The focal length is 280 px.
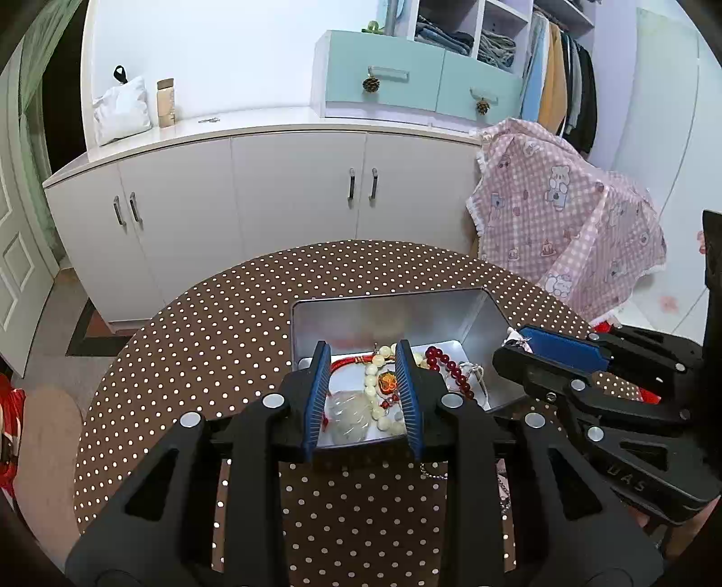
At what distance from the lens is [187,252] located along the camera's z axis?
2.528 feet

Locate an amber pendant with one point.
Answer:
[388, 382]

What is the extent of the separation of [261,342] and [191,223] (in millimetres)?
695

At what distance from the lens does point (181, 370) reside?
0.597ft

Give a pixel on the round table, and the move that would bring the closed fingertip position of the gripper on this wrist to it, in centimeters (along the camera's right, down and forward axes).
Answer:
(217,343), offset (-12.1, 1.9, 7.7)

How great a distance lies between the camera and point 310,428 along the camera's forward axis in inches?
2.79

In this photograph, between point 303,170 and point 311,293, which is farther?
point 303,170

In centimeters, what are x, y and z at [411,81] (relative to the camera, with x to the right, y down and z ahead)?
(15.0, -60.9, 70.0)

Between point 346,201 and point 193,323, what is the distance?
0.67 m

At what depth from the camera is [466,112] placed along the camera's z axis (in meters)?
0.80

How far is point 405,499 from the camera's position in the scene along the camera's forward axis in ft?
0.44

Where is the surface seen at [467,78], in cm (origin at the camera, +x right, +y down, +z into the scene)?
(35.1, -67.1, 71.5)

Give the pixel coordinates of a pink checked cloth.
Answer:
[564, 217]

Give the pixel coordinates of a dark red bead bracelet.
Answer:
(445,361)

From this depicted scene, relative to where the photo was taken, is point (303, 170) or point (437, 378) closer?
point (437, 378)

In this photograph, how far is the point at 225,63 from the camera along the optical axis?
737 millimetres

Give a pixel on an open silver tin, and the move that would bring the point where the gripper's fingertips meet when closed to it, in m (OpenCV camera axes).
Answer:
[384, 301], offset (0.014, -0.020, 0.052)

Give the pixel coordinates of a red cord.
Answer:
(345,362)

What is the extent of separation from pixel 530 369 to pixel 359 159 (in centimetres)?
75.1

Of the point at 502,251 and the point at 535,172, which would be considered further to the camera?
the point at 502,251

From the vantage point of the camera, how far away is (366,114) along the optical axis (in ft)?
2.48

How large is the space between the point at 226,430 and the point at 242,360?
0.478ft

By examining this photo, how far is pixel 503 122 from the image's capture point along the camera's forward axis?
0.76 metres
